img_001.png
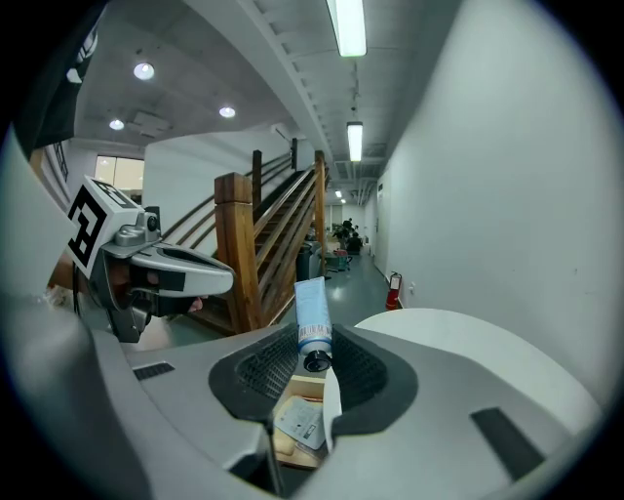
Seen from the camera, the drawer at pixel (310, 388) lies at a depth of 0.3 metres.
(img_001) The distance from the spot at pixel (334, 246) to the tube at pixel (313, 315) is 4.3 metres.
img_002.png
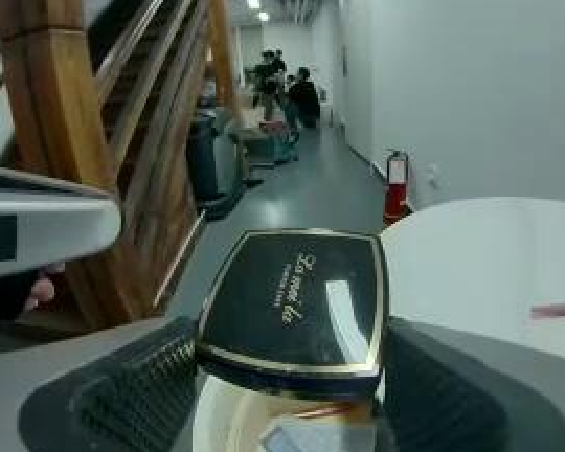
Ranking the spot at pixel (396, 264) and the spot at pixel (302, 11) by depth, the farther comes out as the spot at pixel (302, 11).
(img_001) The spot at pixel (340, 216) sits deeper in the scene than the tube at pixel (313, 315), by 4.7 metres.
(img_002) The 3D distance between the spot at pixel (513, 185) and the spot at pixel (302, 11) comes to 4.3 metres.
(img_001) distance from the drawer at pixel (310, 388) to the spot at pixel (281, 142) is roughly 5.2 metres
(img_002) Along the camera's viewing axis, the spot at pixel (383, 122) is 2.4 metres out.
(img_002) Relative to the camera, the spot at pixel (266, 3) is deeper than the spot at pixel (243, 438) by 3.5 metres.
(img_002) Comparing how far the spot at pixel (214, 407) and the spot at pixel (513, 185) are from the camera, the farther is the spot at pixel (513, 185).
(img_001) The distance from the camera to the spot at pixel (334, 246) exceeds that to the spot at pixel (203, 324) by 3.1 metres.
